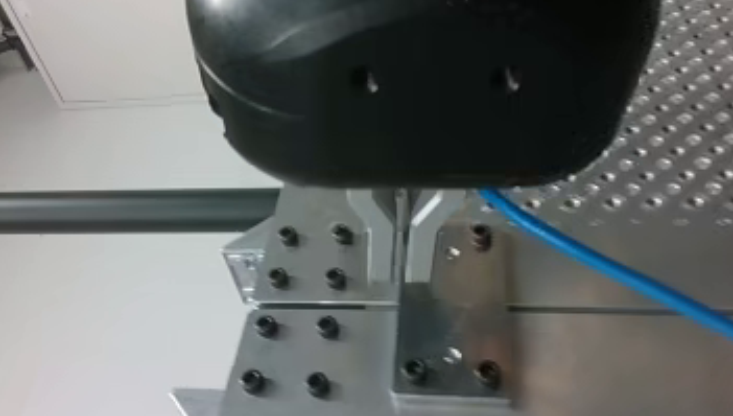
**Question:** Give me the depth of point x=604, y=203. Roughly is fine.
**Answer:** 0.33 meters

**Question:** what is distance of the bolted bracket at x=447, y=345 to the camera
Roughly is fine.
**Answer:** 0.27 meters

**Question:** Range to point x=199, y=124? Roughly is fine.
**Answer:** 1.64 meters

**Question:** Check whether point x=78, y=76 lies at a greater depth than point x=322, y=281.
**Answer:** yep

